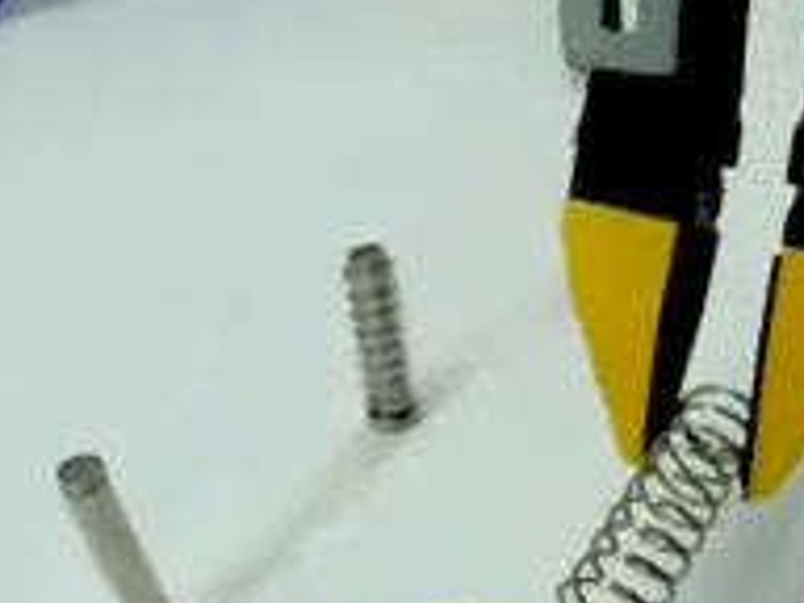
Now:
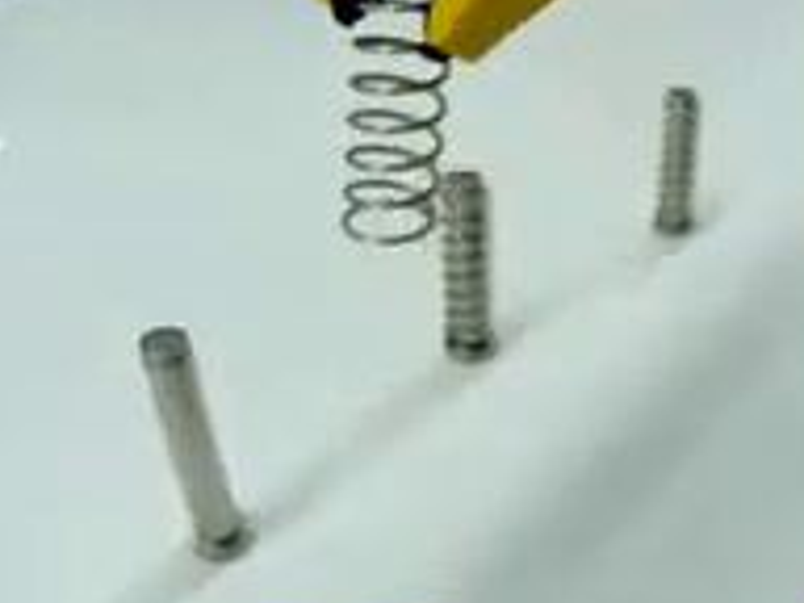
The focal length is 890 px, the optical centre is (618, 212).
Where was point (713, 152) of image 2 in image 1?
hidden
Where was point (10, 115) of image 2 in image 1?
out of view
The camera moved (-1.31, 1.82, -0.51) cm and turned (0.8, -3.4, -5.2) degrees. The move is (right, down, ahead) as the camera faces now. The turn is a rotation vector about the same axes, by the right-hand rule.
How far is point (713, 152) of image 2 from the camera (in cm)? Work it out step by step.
Same point in image 1: hidden, so can't triangulate
Depth by eye ≈ 44.3 cm
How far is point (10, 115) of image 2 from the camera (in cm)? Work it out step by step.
Same point in image 1: out of view, so can't triangulate
Depth by eye ≈ 46.6 cm
